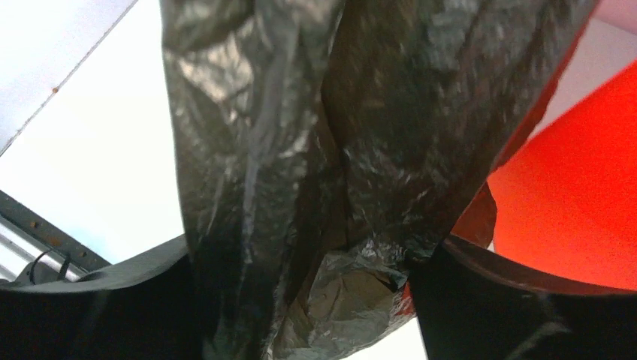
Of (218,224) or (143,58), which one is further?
(143,58)

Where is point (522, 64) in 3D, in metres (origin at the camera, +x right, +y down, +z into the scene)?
(0.044, -0.025, 0.069)

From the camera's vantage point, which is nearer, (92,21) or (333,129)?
(333,129)

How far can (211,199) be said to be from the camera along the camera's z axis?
7.3cm

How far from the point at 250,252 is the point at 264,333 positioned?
2.7cm

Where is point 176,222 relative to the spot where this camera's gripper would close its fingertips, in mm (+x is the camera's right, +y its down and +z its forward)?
(-196, 41, 290)

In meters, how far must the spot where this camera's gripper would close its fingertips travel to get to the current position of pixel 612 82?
0.268

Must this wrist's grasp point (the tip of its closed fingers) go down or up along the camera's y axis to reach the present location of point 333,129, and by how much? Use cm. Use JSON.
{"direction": "up", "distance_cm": 2.8}

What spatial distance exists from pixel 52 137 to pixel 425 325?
1.943ft

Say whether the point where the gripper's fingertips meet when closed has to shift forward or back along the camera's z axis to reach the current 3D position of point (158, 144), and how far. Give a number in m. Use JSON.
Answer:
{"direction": "forward", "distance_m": 0.324}

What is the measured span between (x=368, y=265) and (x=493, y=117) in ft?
0.164

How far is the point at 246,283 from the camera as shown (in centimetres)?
7.8

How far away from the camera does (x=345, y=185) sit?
7.8 cm

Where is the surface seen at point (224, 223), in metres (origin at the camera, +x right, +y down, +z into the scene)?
(-0.022, 0.010, 0.074)

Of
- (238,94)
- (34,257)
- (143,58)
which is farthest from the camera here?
(143,58)

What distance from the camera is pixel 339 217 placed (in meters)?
0.082

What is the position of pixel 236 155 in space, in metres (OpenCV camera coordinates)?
(-0.018, -0.005, 0.068)

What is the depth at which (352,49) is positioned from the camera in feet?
0.211

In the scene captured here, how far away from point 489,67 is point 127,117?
536mm

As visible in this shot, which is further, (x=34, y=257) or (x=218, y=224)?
(x=34, y=257)

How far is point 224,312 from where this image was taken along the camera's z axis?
8.4 centimetres

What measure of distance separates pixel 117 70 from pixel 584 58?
2.424 ft

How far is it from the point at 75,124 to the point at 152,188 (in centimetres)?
16.8

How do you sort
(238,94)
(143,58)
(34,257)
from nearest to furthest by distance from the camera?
(238,94) < (34,257) < (143,58)

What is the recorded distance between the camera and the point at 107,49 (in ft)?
1.706

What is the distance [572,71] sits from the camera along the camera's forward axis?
1.638 ft

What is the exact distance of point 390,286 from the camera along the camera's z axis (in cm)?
10.1
